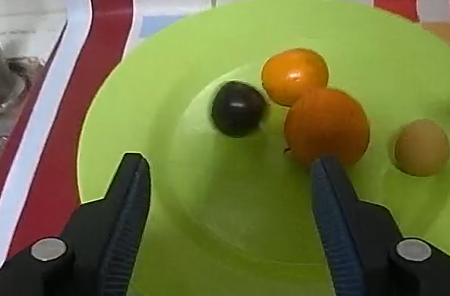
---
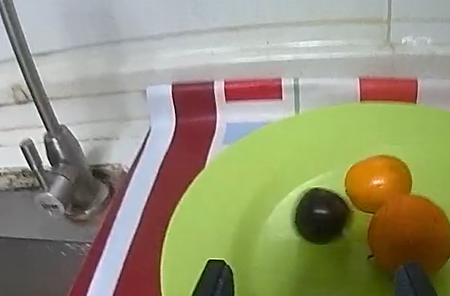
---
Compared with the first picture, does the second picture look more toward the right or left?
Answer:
Left.
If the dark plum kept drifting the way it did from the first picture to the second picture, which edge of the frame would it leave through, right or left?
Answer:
Right.
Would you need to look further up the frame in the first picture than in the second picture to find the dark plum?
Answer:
Yes.
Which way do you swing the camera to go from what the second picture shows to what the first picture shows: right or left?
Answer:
Right.
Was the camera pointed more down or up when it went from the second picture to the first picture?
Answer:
Down.
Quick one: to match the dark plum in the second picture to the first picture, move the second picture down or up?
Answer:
Up.
